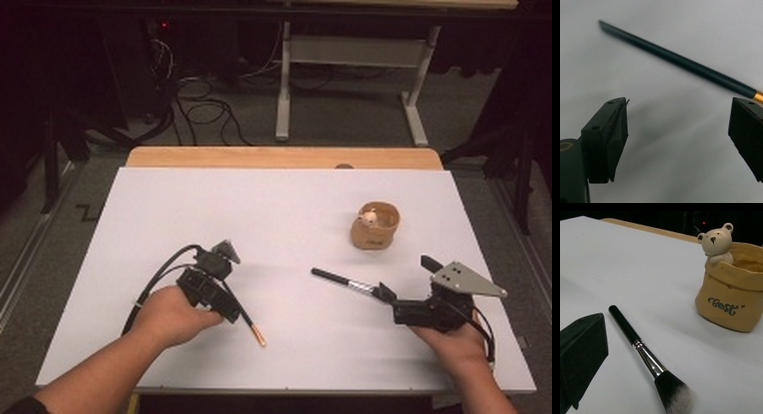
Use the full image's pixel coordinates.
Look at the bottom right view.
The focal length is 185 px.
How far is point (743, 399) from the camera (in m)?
0.15
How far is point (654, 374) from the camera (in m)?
0.16
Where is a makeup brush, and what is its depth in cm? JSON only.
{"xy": [642, 352], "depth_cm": 17.3}
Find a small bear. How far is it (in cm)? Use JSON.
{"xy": [717, 240], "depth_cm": 16.3}
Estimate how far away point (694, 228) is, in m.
1.89
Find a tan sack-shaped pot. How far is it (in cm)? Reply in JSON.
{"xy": [737, 290], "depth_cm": 17.5}
